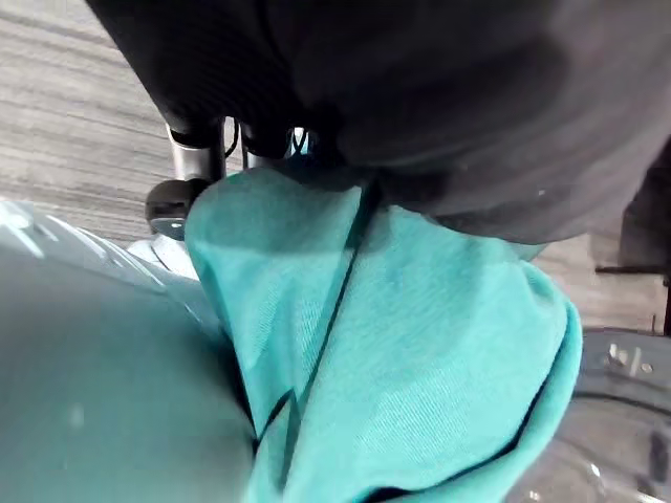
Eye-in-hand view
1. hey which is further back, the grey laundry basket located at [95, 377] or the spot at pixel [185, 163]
spot at pixel [185, 163]
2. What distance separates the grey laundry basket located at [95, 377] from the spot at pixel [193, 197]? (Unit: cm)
7.3
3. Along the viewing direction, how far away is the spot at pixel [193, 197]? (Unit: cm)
13.2
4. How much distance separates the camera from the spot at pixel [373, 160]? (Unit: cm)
6.1
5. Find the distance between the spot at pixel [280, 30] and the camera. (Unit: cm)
4.9
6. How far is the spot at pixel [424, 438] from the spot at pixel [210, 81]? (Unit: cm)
9.4
